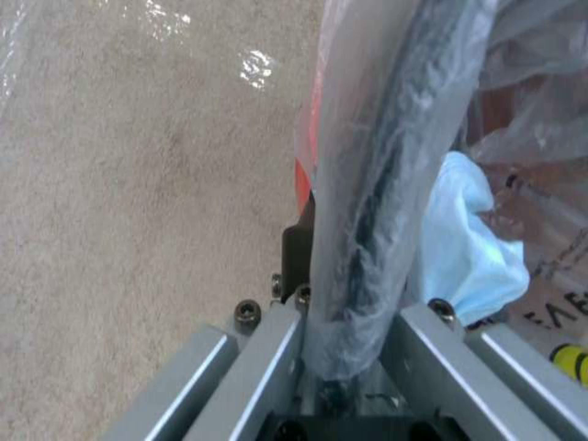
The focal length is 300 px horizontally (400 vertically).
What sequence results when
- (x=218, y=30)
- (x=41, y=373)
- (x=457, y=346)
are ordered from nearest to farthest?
1. (x=457, y=346)
2. (x=41, y=373)
3. (x=218, y=30)

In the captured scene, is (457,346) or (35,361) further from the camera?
(35,361)

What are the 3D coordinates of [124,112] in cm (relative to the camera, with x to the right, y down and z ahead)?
(-24.2, -11.6, 42.8)

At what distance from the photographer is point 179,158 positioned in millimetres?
438

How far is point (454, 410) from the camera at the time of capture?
0.07 metres

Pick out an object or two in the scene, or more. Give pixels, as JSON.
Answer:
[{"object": "pale-blue mask", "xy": [472, 244]}]

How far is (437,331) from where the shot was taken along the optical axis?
8.1cm

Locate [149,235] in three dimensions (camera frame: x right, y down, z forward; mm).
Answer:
(-203, 17, 424)

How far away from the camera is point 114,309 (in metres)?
0.40

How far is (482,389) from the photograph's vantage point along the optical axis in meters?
0.07

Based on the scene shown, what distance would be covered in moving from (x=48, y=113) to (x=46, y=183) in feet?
0.24

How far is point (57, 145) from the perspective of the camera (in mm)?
404

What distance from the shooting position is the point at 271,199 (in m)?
0.45

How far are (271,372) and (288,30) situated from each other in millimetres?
475

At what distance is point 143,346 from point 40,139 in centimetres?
25.4

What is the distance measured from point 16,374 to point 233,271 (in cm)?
28.5

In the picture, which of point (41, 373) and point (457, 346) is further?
point (41, 373)

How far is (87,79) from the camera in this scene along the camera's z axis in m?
0.42
